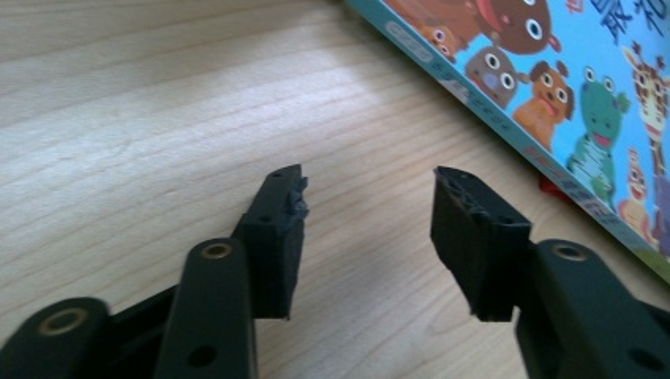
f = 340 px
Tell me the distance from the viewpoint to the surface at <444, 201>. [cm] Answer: 9.3 cm.
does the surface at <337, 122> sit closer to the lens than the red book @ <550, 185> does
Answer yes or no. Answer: Yes.
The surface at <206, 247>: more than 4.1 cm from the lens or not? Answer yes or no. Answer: Yes.
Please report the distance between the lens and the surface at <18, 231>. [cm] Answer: 8.1 cm.
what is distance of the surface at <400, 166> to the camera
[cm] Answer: 12.8 cm.
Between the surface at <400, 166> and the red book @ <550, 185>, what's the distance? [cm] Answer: 8.0 cm.
